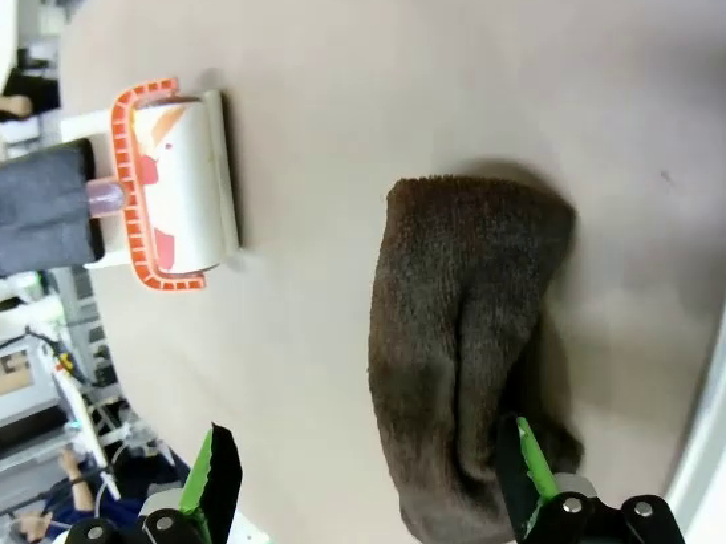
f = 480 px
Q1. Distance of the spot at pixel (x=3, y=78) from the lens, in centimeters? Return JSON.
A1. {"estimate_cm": 114.5}

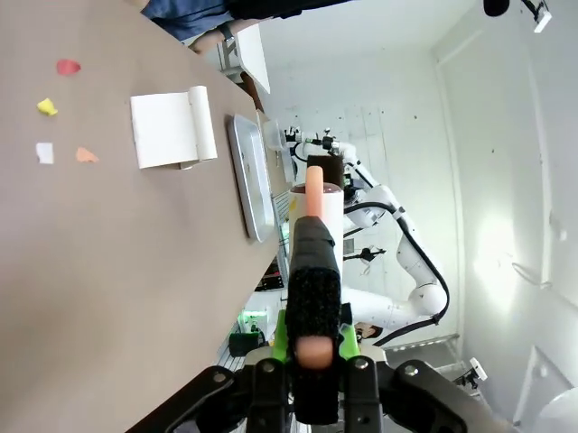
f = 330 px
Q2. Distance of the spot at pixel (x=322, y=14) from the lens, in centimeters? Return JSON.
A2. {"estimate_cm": 287.4}

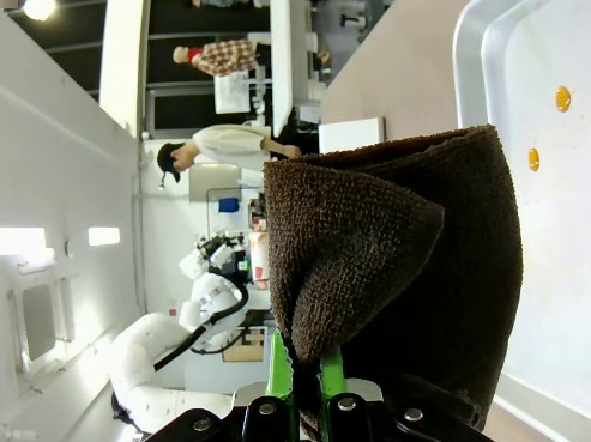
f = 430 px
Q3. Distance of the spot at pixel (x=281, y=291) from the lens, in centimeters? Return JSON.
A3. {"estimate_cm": 12.6}

